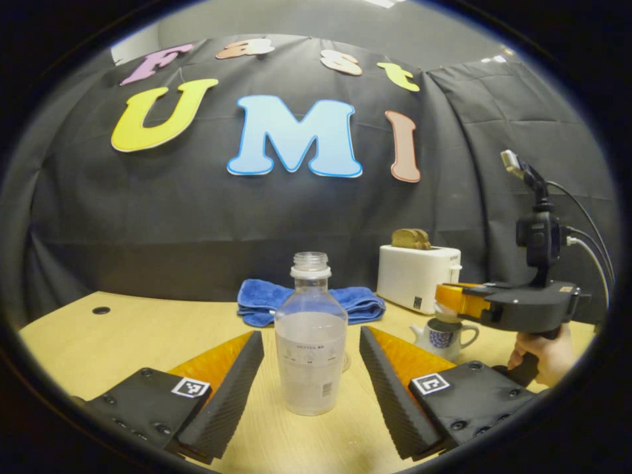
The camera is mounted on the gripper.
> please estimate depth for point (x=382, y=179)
59.9cm
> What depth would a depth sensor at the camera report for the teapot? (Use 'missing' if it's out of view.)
22.5cm
